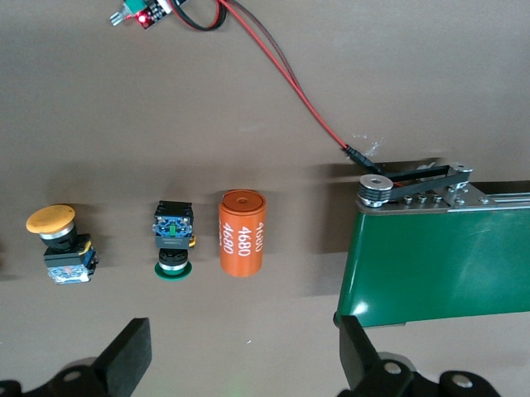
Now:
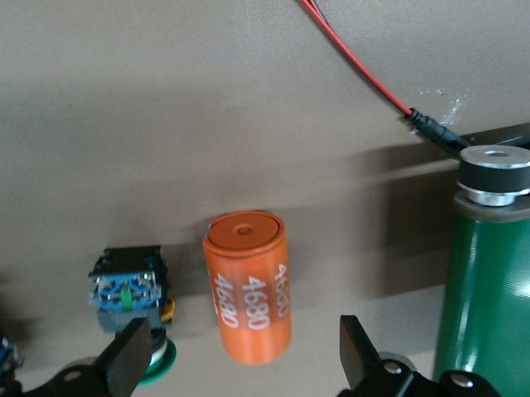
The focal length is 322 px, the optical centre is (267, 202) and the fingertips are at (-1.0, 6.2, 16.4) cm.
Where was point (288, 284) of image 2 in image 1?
[263, 234]
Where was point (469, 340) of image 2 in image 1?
[357, 280]
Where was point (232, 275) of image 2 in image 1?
[233, 224]
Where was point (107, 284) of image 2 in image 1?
[163, 221]
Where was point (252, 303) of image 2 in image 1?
[242, 241]
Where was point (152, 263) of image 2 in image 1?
[188, 212]
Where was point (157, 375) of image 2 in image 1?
[180, 277]
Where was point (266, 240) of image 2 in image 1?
[254, 208]
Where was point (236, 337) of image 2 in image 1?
[230, 259]
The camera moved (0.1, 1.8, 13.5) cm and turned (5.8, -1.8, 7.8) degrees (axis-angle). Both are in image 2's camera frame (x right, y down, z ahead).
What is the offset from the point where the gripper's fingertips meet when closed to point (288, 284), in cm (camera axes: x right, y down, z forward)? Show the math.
In image 1: (263, 234)
Lens distortion: small
With the camera's turn undone = (263, 234) rotated by (-5.8, 1.8, -7.8) degrees = (280, 267)
Parallax in y = 267 - 284 = -17 px
Pixels from centre = 267 - 202 = 65 px
Depth = (focal length * move down - pixels from centre * move ahead) / parallax = (322 * 1.8 - 65 * 13.5) / (-17) = (579.6 - 877.5) / (-17) = -297.9 / (-17) = 17.5 cm
Right of the camera = (x - centre x) * depth / focal length = (288 - 267) * 17.5 / 322 = 1.1 cm
Down from the camera = (y - centre y) * depth / focal length = (284 - 202) * 17.5 / 322 = 4.5 cm
From the fingertips = (right, down, depth) - fingertips = (1.1, 4.5, 17.5) - (-1.0, 6.2, 16.4) = (2.1, -1.7, 1.1) cm
Between the fingers? maybe
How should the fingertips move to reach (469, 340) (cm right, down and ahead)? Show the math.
In image 1: (357, 280)
Lens distortion: small
With the camera's turn undone = (357, 280) rotated by (-5.8, 1.8, -7.8) degrees = (383, 302)
Parallax in x = 383 - 469 = -86 px
Pixels from centre = 383 - 267 = 116 px
Depth = (focal length * move right - pixels from centre * move ahead) / parallax = (322 * 0.1 - 116 * 13.5) / (-86) = (32.2 - 1566) / (-86) = -1533.8 / (-86) = 17.8 cm
Right of the camera: about 11.3 cm
Down from the camera: about 7.8 cm
From the fingertips = (right, down, depth) - fingertips = (11.3, 7.8, 17.8) - (-1.0, 6.2, 16.4) = (12.3, 1.6, 1.4) cm
Between the fingers? no
